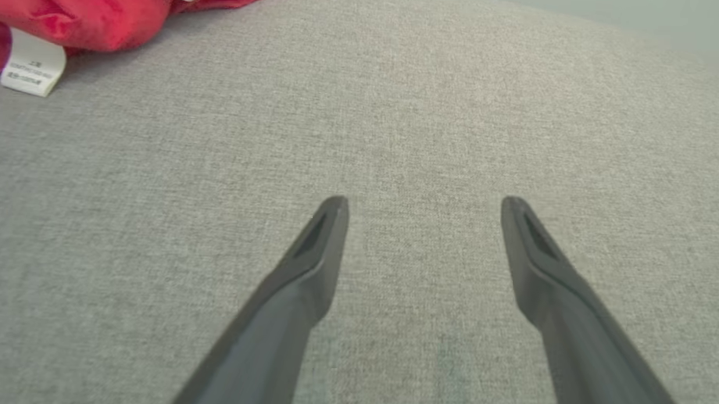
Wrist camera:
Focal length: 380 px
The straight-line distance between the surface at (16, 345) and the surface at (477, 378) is 0.154 m.
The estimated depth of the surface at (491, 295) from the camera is 0.153 m.
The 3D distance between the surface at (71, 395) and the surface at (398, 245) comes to 0.118 m.
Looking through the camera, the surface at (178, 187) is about 0.172 m away.
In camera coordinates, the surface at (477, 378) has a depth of 0.136 m.
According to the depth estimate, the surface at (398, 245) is 0.163 m from the camera.
